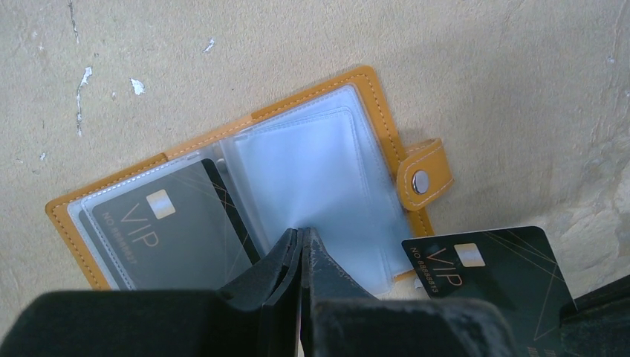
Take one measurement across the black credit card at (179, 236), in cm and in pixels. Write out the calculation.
Real size ≈ 6.6 cm
Opposite edges: (109, 267), (237, 212)
Apparent size = sqrt((237 - 109)^2 + (267 - 212)^2) = 139 px
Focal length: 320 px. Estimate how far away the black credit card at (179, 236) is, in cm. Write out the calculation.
Distance = focal length * real size / apparent size = 320 * 6.6 / 139 = 15.2 cm
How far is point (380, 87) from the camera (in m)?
0.147
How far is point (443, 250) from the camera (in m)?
0.133
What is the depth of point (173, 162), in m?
0.145
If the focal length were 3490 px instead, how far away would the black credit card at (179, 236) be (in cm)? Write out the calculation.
Distance = focal length * real size / apparent size = 3490 * 6.6 / 139 = 165.7 cm
